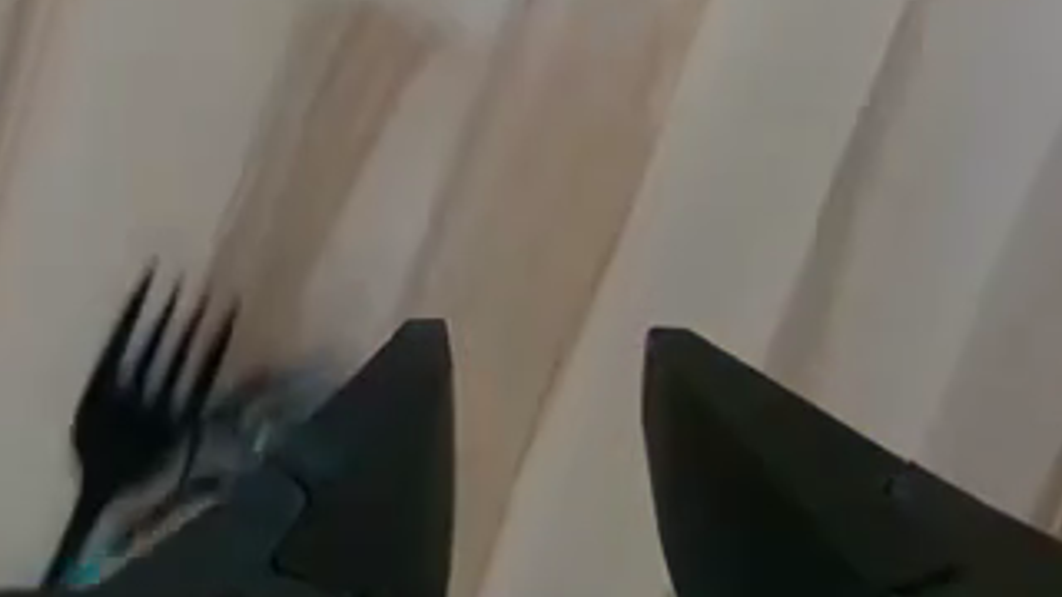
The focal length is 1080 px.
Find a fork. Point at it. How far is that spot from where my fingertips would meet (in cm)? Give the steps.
Where the fingertips would meet: at (554, 370), depth ~ 11.0 cm
Fork: at (147, 402), depth ~ 25.0 cm
Ahead = object depth - fingertip depth = 25.0 - 11.0 = 14.0 cm
Right of the fingertips ~ -8.2 cm
Down from the fingertips ~ 3.2 cm
Distance = sqrt(ahead**2 + right**2 + down**2) = sqrt(14.0**2 + (-8.2)**2 + 3.2**2) = 16.5 cm
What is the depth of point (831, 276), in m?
0.26
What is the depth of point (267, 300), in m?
0.25
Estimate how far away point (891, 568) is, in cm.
6.1
